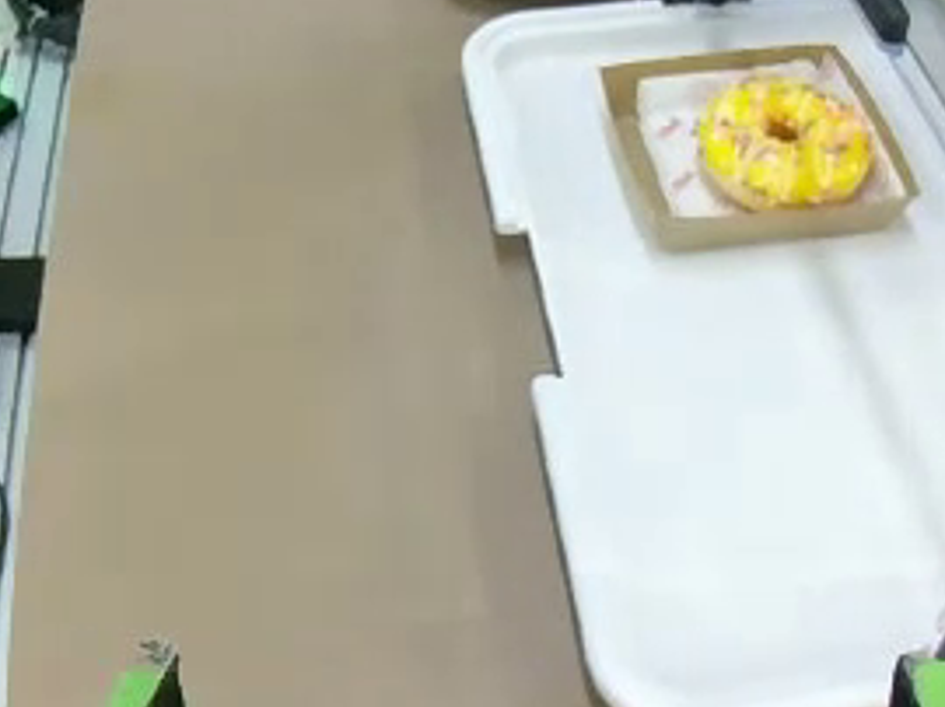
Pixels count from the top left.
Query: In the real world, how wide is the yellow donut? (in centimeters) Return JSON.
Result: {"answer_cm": 9.1}
